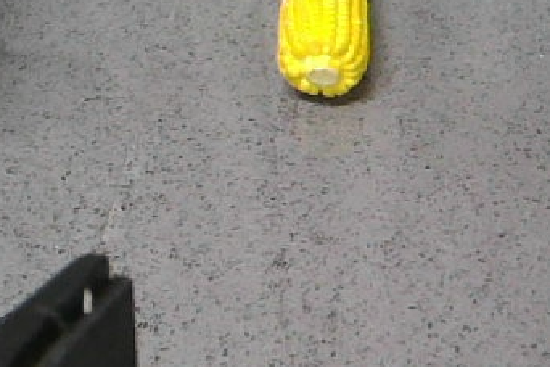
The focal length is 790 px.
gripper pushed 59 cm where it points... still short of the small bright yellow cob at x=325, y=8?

no

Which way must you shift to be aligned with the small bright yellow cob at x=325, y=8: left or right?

left

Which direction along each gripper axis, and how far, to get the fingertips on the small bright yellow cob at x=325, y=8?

left 1.1 cm; down 4.2 cm; forward 32.6 cm

